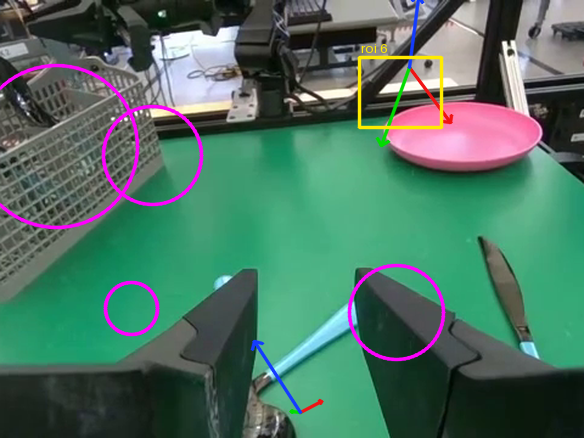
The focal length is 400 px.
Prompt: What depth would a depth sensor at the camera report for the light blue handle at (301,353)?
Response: 30.2 cm.

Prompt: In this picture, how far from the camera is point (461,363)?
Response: 6.1 cm.

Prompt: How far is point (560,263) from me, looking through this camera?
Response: 35.8 cm.

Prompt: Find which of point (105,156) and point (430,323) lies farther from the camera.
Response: Point (105,156).

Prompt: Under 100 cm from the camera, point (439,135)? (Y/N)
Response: Y.

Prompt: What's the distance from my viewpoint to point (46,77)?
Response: 48.5 cm.

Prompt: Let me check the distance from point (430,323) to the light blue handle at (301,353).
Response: 24.3 cm.

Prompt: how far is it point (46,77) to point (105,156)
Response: 12.8 cm.

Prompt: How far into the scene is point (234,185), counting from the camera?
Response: 52.7 cm.

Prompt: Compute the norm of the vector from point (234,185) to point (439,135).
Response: 30.4 cm.

